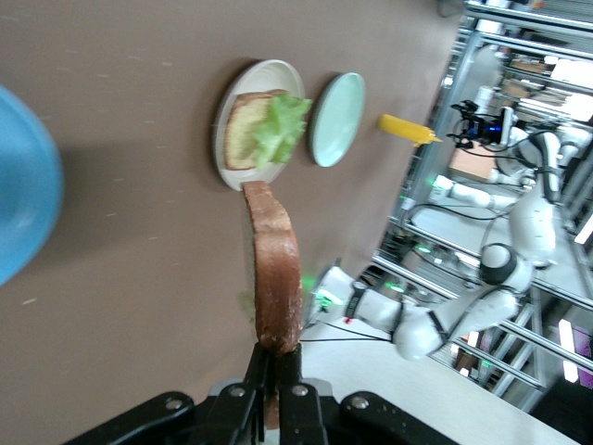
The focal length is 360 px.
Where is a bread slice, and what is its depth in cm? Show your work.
Location: (250, 107)
Edge pixels: (230, 169), (262, 91)
Apparent size = √((262 - 230)² + (169 - 91)²) = 84 px
True size ≈ 11.7 cm
Distance = focal length · true size / apparent size = 360 · 11.7 / 84 = 50.1 cm
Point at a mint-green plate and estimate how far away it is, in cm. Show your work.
Location: (338, 111)
Edge pixels: (320, 165), (353, 73)
Apparent size = √((353 - 320)² + (165 - 73)²) = 98 px
True size ≈ 19.7 cm
Distance = focal length · true size / apparent size = 360 · 19.7 / 98 = 72.4 cm
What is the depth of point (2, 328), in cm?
34.8
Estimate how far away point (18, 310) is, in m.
0.354
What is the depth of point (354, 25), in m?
0.687
